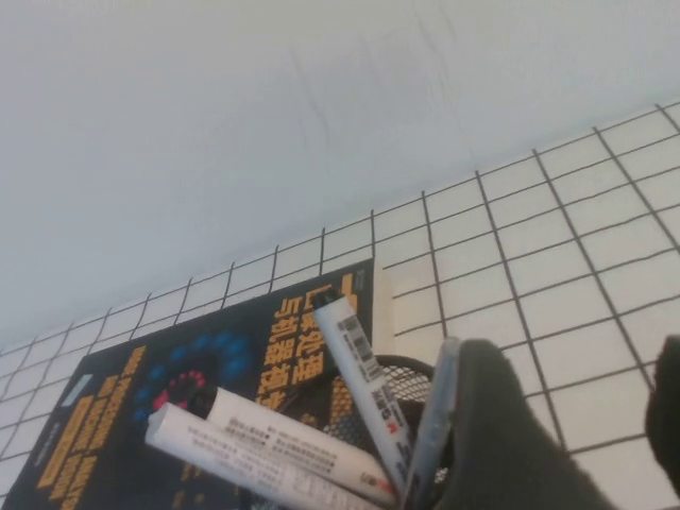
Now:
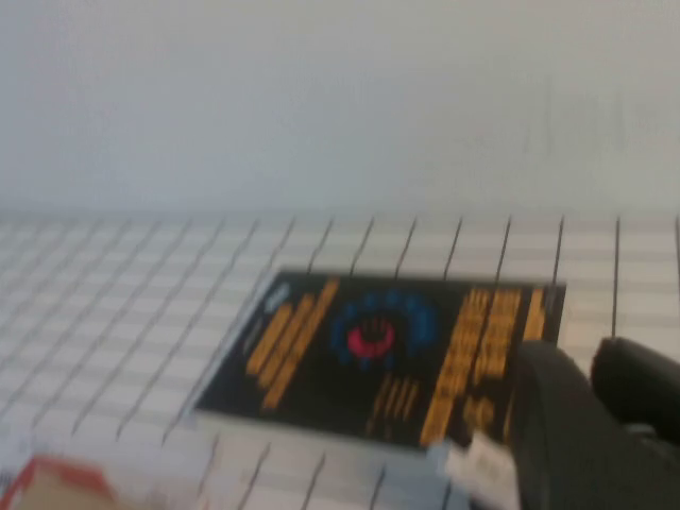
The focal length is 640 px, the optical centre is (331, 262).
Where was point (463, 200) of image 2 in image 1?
[262, 216]
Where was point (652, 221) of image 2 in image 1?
[450, 172]
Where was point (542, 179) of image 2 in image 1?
[325, 164]
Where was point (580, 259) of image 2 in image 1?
[395, 235]
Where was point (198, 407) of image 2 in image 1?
out of view
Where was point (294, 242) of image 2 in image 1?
[111, 328]
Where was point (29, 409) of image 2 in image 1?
out of view
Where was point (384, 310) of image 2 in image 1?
[196, 355]
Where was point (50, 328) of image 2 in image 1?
out of view
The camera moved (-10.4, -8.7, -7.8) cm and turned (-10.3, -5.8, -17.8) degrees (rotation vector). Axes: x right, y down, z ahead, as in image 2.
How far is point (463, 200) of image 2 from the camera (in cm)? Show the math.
Same point in image 1: (262, 216)
Lens distortion: small
Corrected for the turn = (262, 216) rotated by (10.3, 5.8, 17.8) degrees = (361, 90)
Parallax in y = 90 - 200 = -110 px
Pixels from centre = 90 - 262 = -172 px
Depth = (focal length × move down - pixels from centre × move ahead) / parallax = (640 × (-8.7) - (-172) × (-7.8)) / (-110) = (-5568 - 1341.6) / (-110) = -6909.6 / (-110) = 62.8 cm
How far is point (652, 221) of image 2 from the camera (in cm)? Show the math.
Same point in image 1: (450, 172)
Lens distortion: small
Corrected for the turn = (450, 172) rotated by (10.3, 5.8, 17.8) degrees = (566, 103)
Parallax in y = 103 - 221 = -118 px
Pixels from centre = 103 - 262 = -159 px
Depth = (focal length × move down - pixels from centre × move ahead) / parallax = (640 × (-8.7) - (-159) × (-7.8)) / (-118) = (-5568 - 1240.2) / (-118) = -6808.2 / (-118) = 57.7 cm
